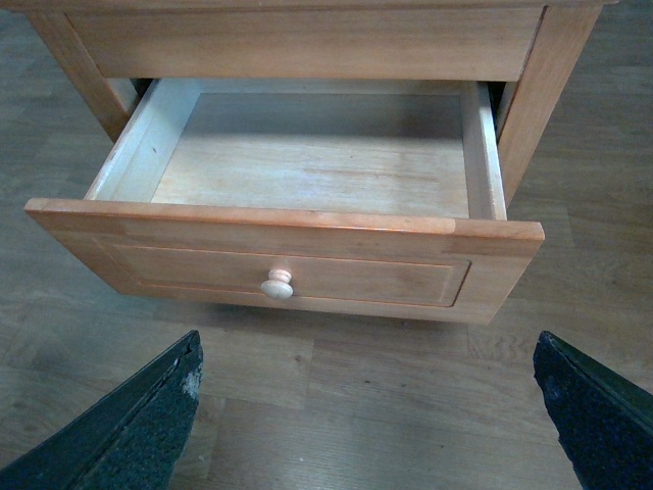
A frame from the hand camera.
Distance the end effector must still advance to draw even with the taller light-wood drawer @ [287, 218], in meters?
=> Projected onto the approach axis, the distance from the fingertips to the taller light-wood drawer @ [287, 218] comes to 0.171 m.
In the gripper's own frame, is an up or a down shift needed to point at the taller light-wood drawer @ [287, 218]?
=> In the gripper's own frame, the vertical direction toward the taller light-wood drawer @ [287, 218] is down.
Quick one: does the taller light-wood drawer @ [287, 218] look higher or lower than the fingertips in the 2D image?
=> In the 2D image, the taller light-wood drawer @ [287, 218] appears higher than the fingertips.
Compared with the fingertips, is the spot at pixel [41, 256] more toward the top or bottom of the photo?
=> The spot at pixel [41, 256] is closer to the top edge than the fingertips.
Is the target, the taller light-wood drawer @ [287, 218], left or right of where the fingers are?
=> Compared with the jaws, the taller light-wood drawer @ [287, 218] is off to the left.
